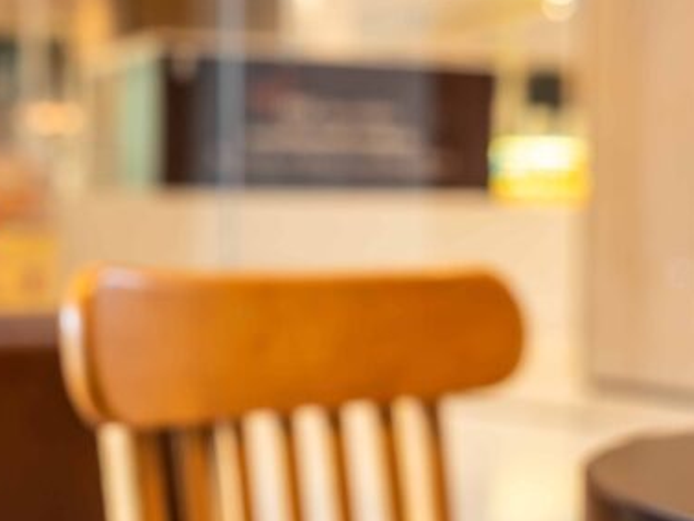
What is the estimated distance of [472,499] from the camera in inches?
166

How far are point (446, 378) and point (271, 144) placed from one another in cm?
567

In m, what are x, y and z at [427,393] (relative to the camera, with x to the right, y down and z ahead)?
(0.06, 0.10, 1.26)

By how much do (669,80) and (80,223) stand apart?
2497mm

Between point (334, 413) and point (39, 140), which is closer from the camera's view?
point (334, 413)

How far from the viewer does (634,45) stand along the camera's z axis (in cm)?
552

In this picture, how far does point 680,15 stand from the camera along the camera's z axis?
532 cm

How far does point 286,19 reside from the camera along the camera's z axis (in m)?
9.30

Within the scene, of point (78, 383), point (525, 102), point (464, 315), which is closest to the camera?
point (78, 383)

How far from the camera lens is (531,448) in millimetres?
4783

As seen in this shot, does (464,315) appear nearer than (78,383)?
No

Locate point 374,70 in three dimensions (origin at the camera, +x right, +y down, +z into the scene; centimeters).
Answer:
(12, -89, 754)

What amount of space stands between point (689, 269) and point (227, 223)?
1693mm

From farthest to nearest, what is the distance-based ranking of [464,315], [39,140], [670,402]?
[39,140] > [670,402] > [464,315]

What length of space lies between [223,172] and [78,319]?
505 centimetres

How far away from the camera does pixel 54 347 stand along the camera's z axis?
181 centimetres

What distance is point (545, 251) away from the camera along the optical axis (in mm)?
8035

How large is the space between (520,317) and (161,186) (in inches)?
208

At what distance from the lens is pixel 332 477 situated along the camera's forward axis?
1.18m

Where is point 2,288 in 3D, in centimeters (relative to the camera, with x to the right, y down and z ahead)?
(-107, 9, 484)

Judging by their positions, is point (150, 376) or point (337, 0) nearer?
point (150, 376)

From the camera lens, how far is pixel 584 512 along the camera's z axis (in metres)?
0.95

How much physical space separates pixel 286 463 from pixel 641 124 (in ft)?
14.8
